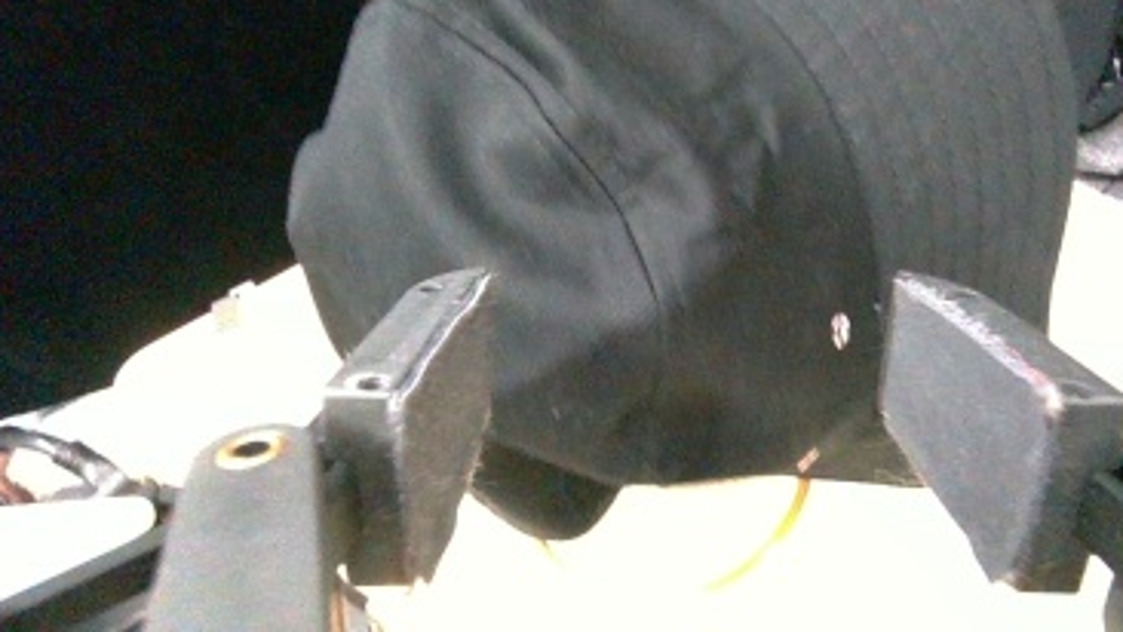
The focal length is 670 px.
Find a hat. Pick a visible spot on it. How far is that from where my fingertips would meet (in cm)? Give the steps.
Where the fingertips would meet: at (674, 302), depth ≈ 11.2 cm
Hat: at (691, 188), depth ≈ 14.6 cm
Forward = object depth - fingertip depth = 14.6 - 11.2 = 3.4 cm
Right of the fingertips ≈ 0.6 cm
Down from the fingertips ≈ -2.3 cm
Straight-line distance = sqrt(forward^2 + right^2 + down^2) = sqrt(3.4^2 + 0.6^2 + (-2.3)^2) = 4.1 cm
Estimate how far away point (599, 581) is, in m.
0.317
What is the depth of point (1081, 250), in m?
0.380
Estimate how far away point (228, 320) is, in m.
0.494
